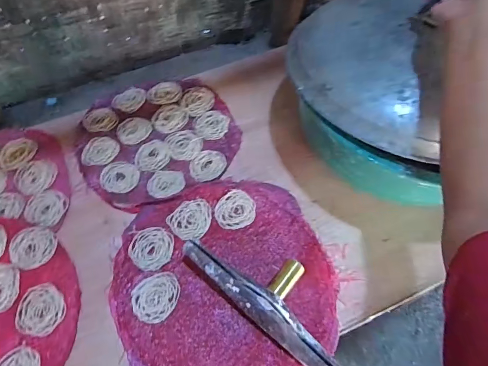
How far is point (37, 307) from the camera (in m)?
0.578
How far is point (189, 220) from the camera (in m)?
0.654
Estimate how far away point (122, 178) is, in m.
0.711
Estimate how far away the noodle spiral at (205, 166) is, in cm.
72.9
